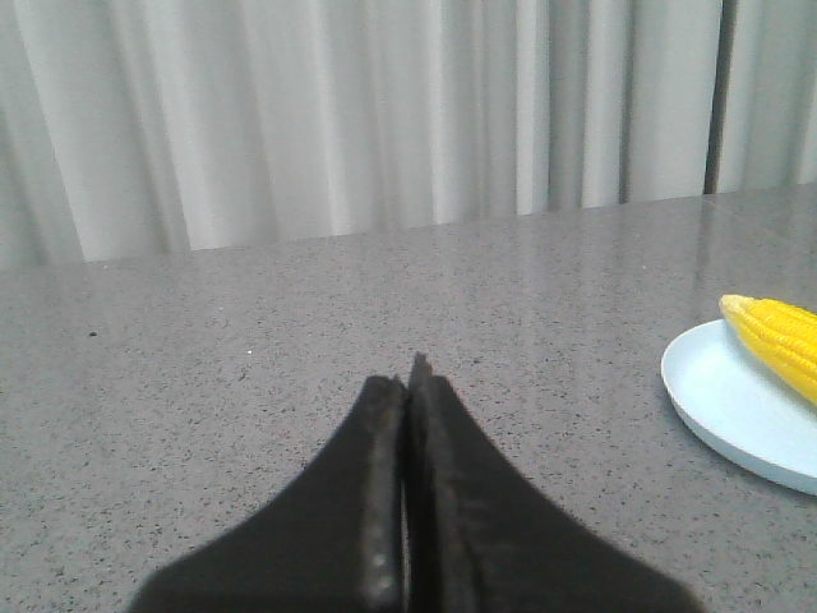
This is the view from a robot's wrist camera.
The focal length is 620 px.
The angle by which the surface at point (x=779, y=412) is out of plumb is 88°.
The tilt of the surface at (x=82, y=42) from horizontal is 89°.
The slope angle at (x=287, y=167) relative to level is 89°.
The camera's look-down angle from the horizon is 26°.
